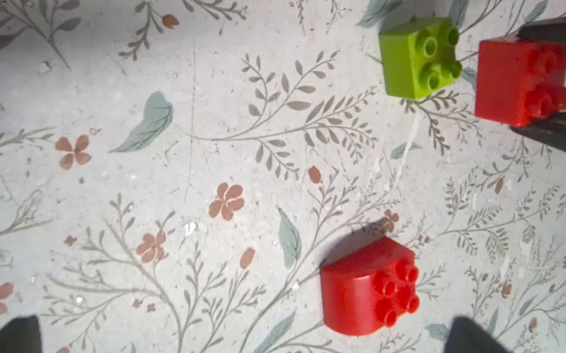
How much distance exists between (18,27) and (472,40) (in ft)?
0.788

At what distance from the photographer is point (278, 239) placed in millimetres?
210

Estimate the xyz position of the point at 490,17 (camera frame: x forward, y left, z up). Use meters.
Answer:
(0.258, -0.125, 0.092)

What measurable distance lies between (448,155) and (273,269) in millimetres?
129

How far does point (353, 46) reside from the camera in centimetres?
20.5

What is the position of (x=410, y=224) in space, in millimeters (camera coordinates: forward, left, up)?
(262, -73, -24)

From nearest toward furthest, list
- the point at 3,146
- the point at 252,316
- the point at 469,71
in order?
1. the point at 3,146
2. the point at 252,316
3. the point at 469,71

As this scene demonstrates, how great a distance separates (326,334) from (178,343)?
0.086 metres

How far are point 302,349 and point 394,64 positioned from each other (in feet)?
0.477

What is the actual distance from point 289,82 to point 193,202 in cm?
6.6

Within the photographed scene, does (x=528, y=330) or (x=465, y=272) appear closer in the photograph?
(x=465, y=272)

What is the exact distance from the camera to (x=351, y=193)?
23.0 centimetres

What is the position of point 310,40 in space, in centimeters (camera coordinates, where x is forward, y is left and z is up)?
(19.0, -1.2, 6.0)

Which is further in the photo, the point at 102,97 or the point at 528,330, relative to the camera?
the point at 528,330

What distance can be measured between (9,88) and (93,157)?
3.6 cm

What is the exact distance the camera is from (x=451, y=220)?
28.4 centimetres

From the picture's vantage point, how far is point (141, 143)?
159 millimetres

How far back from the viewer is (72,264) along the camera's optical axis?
0.516ft

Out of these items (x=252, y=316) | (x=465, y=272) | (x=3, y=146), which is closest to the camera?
(x=3, y=146)

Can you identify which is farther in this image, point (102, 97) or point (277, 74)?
point (277, 74)

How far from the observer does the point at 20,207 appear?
14.1cm

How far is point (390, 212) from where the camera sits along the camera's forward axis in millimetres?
250

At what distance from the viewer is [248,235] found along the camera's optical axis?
199mm
